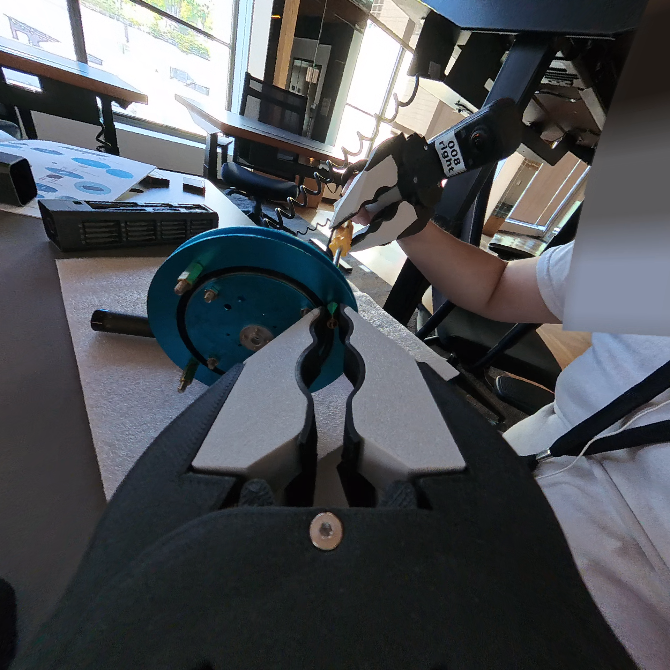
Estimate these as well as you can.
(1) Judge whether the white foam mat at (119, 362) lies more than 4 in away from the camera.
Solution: yes
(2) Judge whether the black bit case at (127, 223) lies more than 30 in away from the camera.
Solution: no
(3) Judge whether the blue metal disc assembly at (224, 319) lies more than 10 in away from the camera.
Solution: no
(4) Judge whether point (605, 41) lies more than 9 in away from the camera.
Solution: yes
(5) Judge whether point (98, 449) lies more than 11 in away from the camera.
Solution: no
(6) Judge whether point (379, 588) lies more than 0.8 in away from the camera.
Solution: yes
